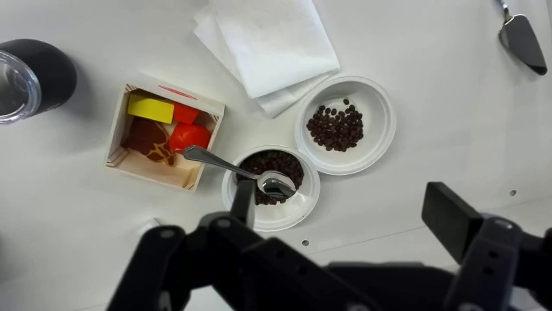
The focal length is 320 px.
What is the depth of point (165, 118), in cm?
45.4
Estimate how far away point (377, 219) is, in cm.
61.4
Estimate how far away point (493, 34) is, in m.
0.49
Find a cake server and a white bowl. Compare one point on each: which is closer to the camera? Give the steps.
Cake server: at (524, 43), depth ≈ 50.2 cm
White bowl: at (284, 217), depth ≈ 55.2 cm
Compare the depths: 50.2 < 55.2
Answer: cake server
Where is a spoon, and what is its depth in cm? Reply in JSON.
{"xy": [276, 183], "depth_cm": 51.9}
